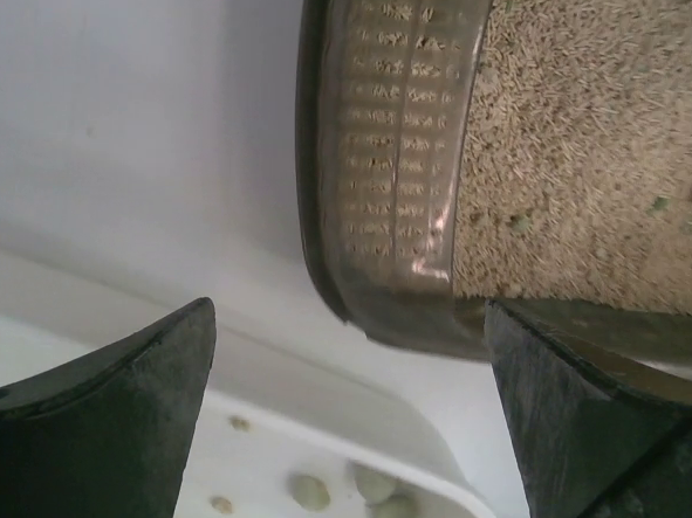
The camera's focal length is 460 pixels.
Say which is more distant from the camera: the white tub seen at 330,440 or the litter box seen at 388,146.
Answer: The white tub.
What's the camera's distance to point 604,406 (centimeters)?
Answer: Around 7.7 centimeters.
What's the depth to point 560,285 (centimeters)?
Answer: Around 28.0 centimeters.
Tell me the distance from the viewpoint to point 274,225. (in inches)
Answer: Around 11.2 inches.
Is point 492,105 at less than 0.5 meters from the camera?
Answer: Yes.
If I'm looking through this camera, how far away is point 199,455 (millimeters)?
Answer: Around 358 millimeters.
